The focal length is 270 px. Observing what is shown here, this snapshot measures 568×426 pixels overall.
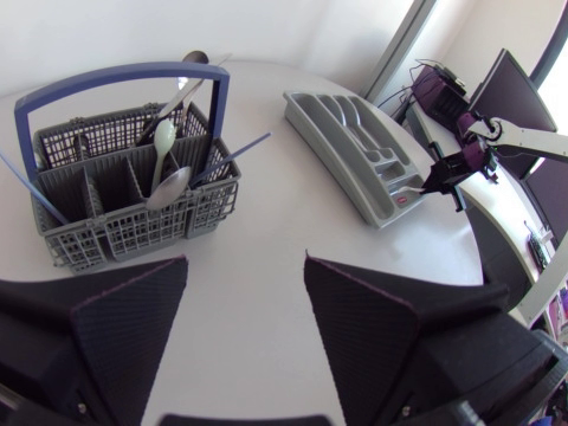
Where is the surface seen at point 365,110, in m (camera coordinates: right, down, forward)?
(0.241, -0.287, 0.709)

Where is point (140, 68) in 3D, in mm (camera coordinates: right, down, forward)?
(-117, -121, 176)

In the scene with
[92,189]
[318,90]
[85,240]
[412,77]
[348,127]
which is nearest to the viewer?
[85,240]

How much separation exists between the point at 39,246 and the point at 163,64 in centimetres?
28.4

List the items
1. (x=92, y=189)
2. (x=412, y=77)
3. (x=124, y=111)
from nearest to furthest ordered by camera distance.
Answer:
(x=92, y=189), (x=124, y=111), (x=412, y=77)

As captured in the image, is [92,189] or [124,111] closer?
[92,189]

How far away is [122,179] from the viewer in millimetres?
265

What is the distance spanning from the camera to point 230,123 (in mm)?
515

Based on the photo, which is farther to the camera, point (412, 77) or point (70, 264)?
point (412, 77)

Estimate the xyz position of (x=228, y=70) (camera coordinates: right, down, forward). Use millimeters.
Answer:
(-140, -387, 644)

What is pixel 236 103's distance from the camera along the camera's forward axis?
564mm

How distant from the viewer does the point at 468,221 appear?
0.715 meters

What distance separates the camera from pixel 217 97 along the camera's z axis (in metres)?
0.256

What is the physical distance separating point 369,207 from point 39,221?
487 millimetres

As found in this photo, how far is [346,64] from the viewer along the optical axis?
103.5cm

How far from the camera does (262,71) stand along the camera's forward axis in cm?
70.8

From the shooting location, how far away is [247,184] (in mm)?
442

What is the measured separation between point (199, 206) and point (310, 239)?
0.681ft

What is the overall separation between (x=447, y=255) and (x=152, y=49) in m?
0.891

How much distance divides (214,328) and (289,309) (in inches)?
4.10

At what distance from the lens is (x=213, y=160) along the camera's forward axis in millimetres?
324

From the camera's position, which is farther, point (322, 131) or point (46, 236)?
point (322, 131)

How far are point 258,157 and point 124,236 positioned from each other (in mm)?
302
